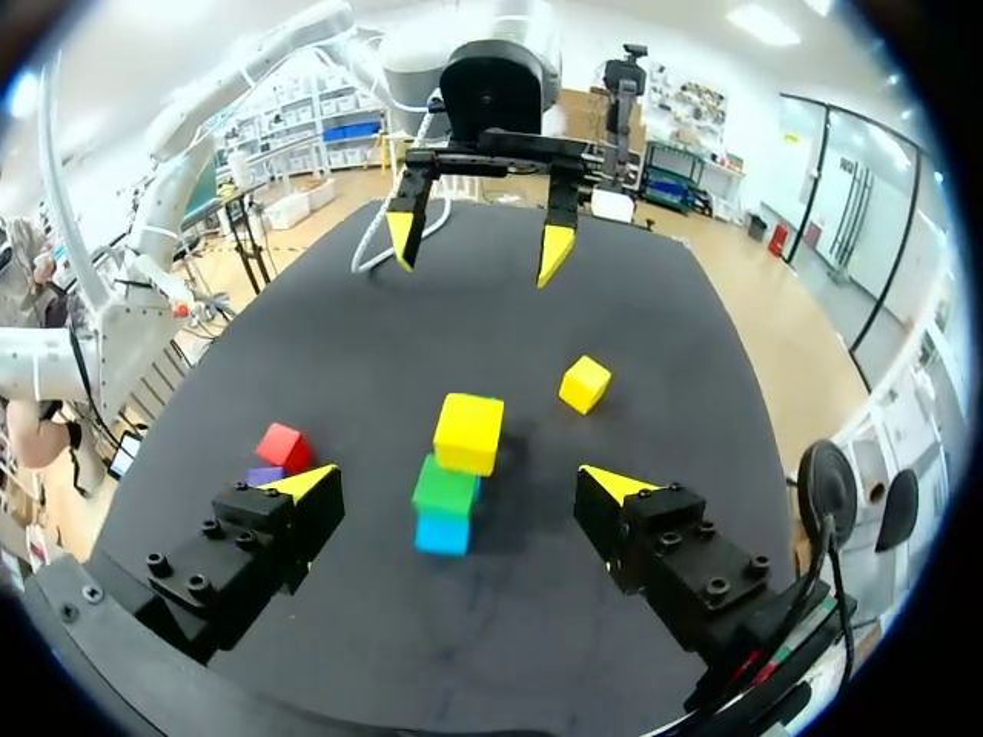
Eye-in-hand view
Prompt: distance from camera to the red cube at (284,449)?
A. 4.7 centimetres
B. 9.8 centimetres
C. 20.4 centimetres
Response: C.

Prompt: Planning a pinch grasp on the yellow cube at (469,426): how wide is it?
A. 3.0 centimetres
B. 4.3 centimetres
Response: A.

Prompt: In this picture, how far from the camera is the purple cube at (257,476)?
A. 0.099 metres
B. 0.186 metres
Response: B.

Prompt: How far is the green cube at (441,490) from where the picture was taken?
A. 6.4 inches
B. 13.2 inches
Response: A.

